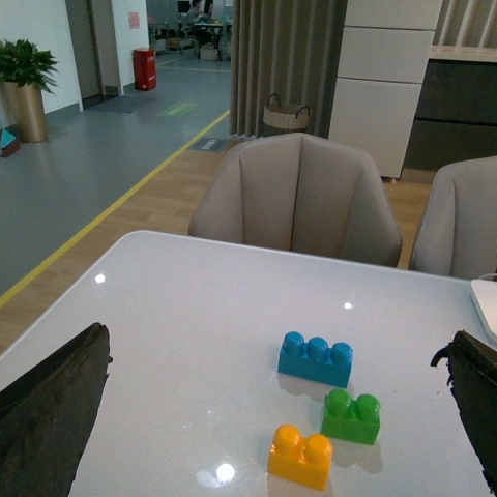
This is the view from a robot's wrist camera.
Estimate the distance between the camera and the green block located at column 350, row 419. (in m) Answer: around 0.464 m
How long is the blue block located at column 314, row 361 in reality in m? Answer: around 0.090 m
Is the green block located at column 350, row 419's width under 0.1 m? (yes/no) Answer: yes
